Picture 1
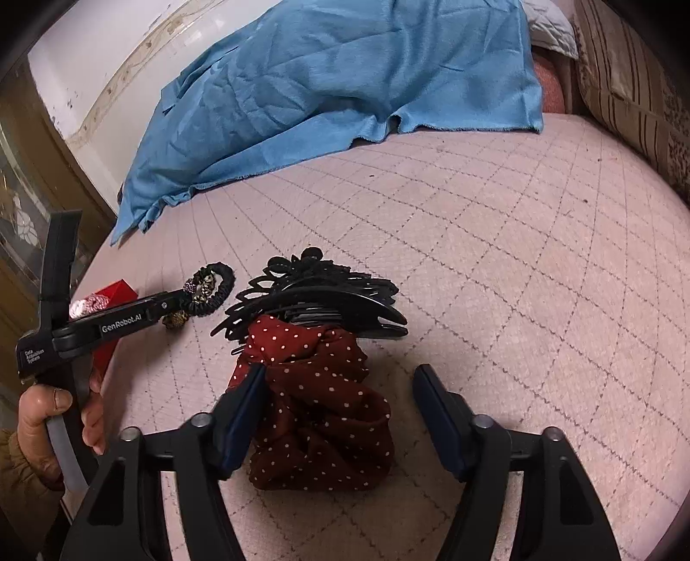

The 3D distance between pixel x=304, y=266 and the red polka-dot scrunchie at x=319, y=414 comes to 3.1 inches.
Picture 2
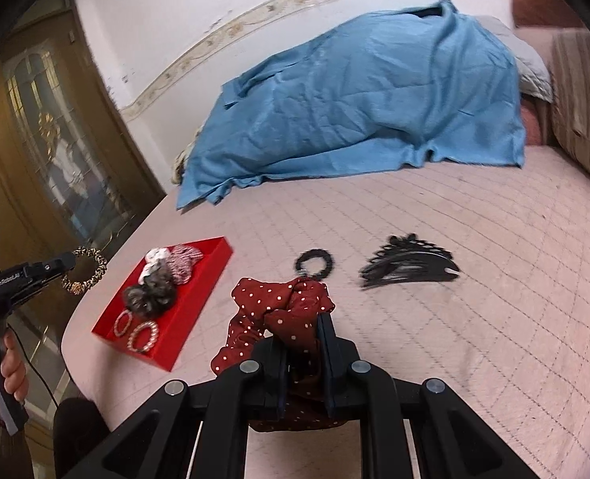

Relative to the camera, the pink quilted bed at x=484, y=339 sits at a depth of 6.1 inches.
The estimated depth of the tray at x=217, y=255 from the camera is 14.8 inches.
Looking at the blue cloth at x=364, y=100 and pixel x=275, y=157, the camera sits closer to the blue cloth at x=364, y=100.
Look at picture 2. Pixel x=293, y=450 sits 5.6 inches from the camera.
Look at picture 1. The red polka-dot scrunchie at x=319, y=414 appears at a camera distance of 3.8 inches.
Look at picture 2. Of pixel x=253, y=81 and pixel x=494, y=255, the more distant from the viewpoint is pixel x=253, y=81.
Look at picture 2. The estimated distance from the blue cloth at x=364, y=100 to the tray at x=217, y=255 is 16.6 inches.
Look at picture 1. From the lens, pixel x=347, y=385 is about 3.8 inches away.
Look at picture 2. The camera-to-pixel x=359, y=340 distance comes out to 8.4 inches.
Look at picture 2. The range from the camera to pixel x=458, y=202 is 11.9 inches.
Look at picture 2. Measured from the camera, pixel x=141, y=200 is 45.5 inches away.
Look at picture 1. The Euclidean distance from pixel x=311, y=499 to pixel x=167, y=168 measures 23.9 inches.
